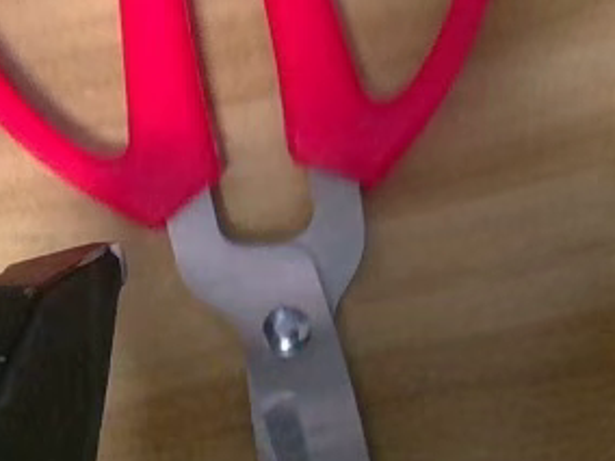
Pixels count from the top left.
please estimate depth for the spot at (477, 345)
[inches] Just the number.
Answer:
4.5
How far away from the viewer does the spot at (55, 68) sit (inches)? Just the number.
Answer:
5.0
I'd like to know which is nearer the camera: the spot at (46, 262) or the spot at (61, 1).
Answer:
spot at (46, 262)
